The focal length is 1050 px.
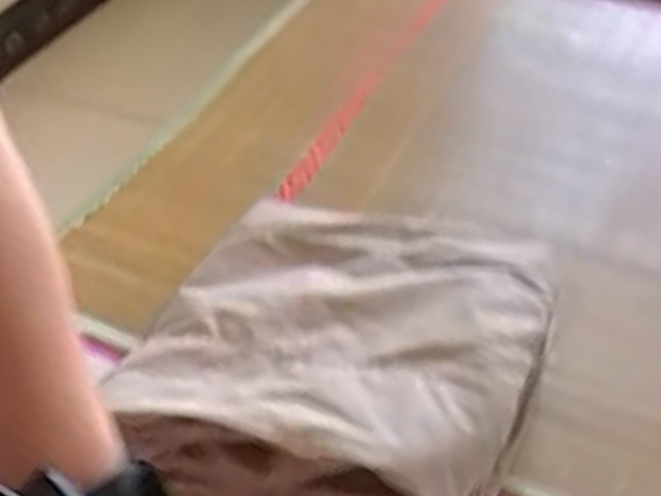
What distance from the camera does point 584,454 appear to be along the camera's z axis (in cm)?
67.8

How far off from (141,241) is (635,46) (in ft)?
1.963

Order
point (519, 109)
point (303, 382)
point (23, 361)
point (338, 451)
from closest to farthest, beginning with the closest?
point (23, 361), point (338, 451), point (303, 382), point (519, 109)

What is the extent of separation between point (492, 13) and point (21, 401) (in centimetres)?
90.4

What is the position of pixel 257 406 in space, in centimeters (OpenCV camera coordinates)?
(-4.1, 9.0, 59.3)

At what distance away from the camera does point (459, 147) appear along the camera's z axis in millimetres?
960

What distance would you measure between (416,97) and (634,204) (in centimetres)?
25.4

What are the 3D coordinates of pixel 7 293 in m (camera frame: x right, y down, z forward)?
(-0.106, 0.015, 0.344)

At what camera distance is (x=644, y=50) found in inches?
43.53

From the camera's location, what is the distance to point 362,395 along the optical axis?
60.6cm

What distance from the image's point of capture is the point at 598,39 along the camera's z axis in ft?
3.702

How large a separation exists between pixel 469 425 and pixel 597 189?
396 millimetres

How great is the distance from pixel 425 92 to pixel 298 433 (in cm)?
55.2

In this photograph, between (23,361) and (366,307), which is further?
(366,307)

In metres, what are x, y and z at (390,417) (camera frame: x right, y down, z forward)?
(0.034, 0.096, 0.589)

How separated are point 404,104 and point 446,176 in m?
0.144

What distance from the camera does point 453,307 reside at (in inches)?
26.35

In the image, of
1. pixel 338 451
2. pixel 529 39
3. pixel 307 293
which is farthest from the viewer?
pixel 529 39

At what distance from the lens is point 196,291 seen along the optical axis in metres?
0.726

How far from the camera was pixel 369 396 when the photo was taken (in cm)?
60.3

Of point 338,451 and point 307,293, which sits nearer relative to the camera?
point 338,451

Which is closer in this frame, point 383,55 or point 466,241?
point 466,241

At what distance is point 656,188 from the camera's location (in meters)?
0.908
